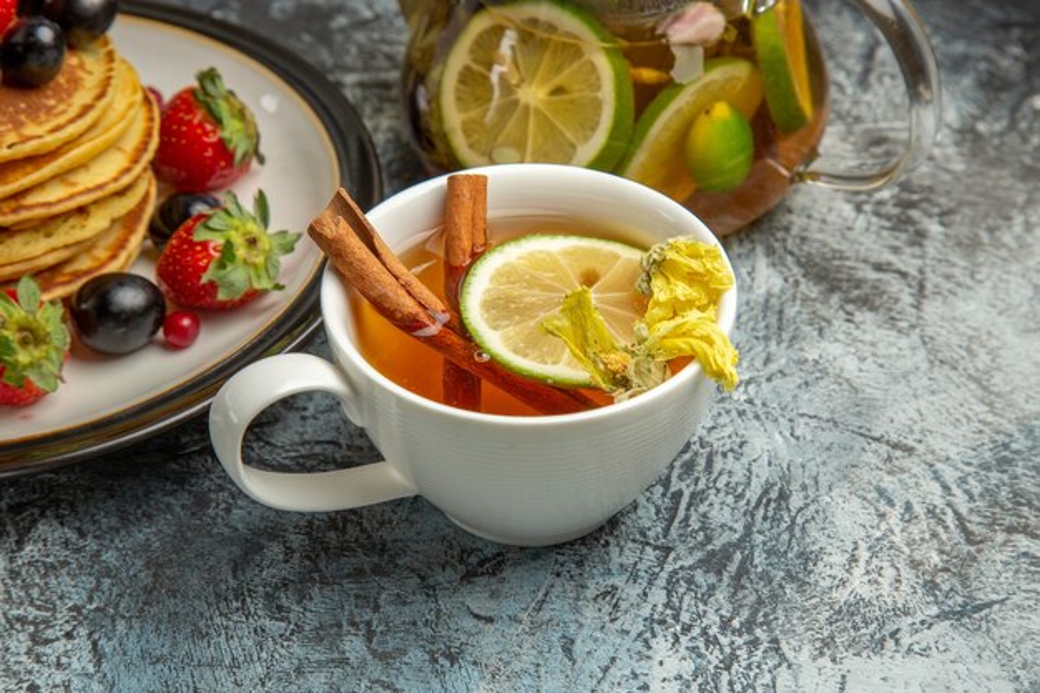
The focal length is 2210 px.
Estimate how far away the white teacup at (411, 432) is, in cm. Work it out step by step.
Opposite edges: (215, 396), (715, 392)
Real size ≈ 11.3 cm
Size in pixels = √((715 − 215)² + (396 − 392)²) = 500 px
Distance = focal length × real size ÷ size in pixels = 2210 × 11.3 ÷ 500 = 49.9 cm
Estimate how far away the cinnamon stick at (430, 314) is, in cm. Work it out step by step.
Opposite edges: (317, 216), (554, 412)
Real size ≈ 7.2 cm
Size in pixels = √((554 − 317)² + (412 − 216)²) = 308 px
Distance = focal length × real size ÷ size in pixels = 2210 × 7.2 ÷ 308 = 51.7 cm
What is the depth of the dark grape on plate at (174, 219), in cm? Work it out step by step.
Opposite edges: (151, 243), (215, 195)
Real size ≈ 2.2 cm
Size in pixels = √((215 − 151)² + (243 − 195)²) = 80 px
Distance = focal length × real size ÷ size in pixels = 2210 × 2.2 ÷ 80 = 60.8 cm
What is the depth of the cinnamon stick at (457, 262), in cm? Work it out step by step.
Opposite edges: (466, 173), (464, 408)
Real size ≈ 5.7 cm
Size in pixels = √((466 − 464)² + (408 − 173)²) = 235 px
Distance = focal length × real size ÷ size in pixels = 2210 × 5.7 ÷ 235 = 53.6 cm
